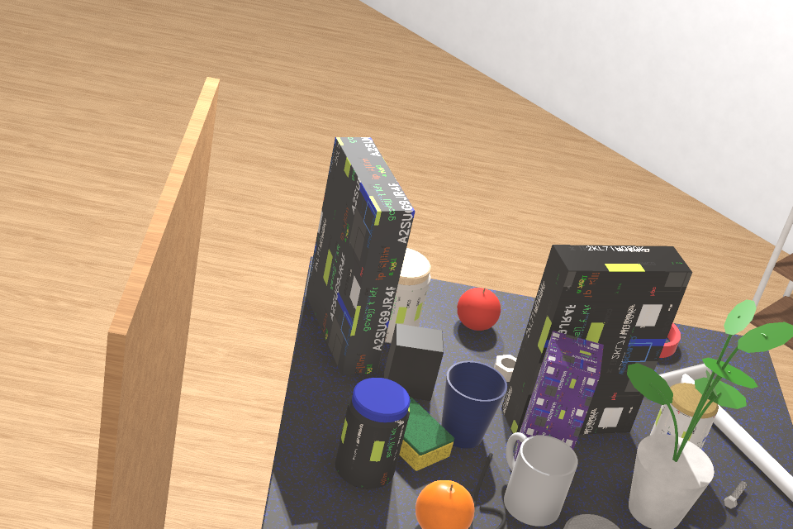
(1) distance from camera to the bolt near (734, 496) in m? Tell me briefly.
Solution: About 1.79 metres.
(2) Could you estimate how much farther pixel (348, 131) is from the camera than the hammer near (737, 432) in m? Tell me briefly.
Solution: Estimated 2.56 metres.
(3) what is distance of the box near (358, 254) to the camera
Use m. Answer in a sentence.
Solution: Its depth is about 1.77 metres.
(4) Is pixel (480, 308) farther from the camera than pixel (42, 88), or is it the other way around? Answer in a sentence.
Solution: That would be pixel (42, 88).
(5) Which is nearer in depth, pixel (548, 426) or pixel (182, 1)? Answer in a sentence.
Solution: Pixel (548, 426) is nearer the lens.
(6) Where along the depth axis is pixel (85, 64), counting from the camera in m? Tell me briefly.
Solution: 4.48 metres from the camera.
